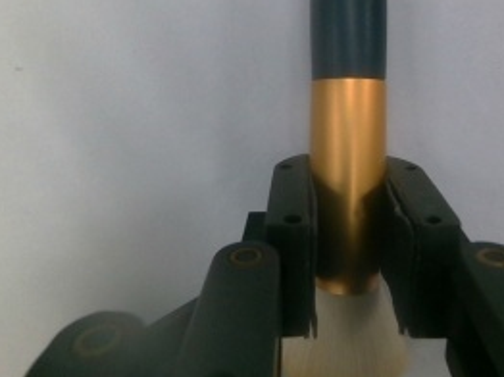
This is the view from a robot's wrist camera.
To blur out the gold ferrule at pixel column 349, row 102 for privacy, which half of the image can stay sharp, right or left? left
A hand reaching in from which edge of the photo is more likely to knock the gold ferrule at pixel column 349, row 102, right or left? right
